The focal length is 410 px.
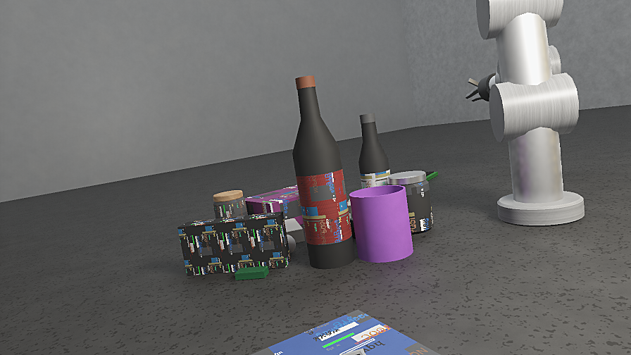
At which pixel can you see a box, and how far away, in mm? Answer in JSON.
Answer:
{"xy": [234, 244], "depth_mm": 698}

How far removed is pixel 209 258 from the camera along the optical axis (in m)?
0.71

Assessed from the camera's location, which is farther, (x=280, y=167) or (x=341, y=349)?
(x=280, y=167)

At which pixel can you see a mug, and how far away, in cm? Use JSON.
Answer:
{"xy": [382, 223], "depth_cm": 63.5}

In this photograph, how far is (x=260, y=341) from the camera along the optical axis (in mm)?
458

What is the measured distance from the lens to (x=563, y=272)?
51.3 centimetres

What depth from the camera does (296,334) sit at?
461 millimetres

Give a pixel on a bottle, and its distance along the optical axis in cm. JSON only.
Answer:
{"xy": [320, 185], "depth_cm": 63.4}

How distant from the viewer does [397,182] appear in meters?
0.76

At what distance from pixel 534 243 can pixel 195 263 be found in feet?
1.80

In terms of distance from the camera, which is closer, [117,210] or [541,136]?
[541,136]

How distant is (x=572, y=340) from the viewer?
0.37 meters

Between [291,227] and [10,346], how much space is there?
1.571 ft

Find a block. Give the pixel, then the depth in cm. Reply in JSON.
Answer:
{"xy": [251, 273], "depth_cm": 65.5}

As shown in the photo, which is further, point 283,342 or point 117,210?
point 117,210

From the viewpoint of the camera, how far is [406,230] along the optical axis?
0.65 metres

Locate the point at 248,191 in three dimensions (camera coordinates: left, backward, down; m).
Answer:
(0.273, -1.699, 0.056)

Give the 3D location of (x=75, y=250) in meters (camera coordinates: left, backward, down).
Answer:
(0.626, -1.078, 0.190)

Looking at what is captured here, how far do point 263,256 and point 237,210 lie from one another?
30.0cm

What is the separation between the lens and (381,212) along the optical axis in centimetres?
63.2

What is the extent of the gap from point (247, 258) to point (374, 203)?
23.5 cm
